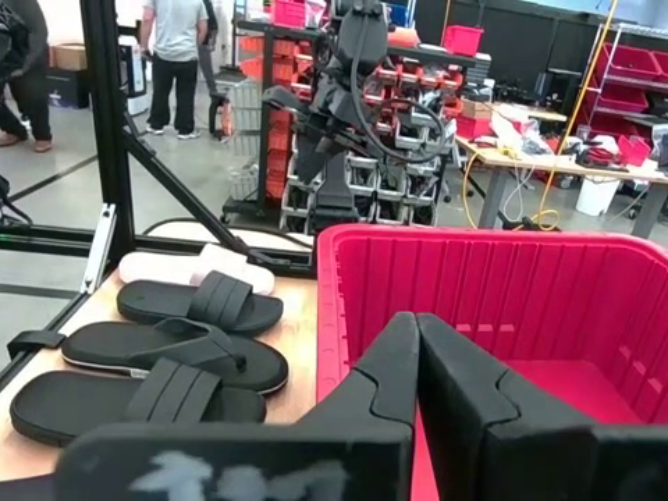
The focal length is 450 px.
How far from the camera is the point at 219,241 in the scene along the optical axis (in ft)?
2.838

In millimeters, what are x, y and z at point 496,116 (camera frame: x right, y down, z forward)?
(952, -787, 2569)

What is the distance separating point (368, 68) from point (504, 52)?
377.1 centimetres

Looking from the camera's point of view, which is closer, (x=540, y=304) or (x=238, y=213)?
(x=540, y=304)

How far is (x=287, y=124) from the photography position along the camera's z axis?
257.0cm

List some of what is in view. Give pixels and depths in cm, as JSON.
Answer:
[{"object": "table", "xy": [295, 299], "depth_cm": 77.2}]

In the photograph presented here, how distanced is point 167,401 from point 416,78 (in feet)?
6.612

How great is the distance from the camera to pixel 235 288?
68.7 centimetres

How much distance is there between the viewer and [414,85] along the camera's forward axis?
2.157 metres

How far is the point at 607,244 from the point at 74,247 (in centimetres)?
84.0

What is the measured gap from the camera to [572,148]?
2468 mm

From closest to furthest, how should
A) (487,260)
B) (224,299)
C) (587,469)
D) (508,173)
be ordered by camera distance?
(587,469) → (487,260) → (224,299) → (508,173)

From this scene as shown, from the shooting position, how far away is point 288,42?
2.309 meters

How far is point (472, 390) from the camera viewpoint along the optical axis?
65mm

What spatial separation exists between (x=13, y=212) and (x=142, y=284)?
0.325 m

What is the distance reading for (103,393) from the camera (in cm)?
50.6

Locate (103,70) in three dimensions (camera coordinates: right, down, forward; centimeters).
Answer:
(-33.5, -26.4, 68.3)

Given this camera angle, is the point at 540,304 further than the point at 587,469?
Yes
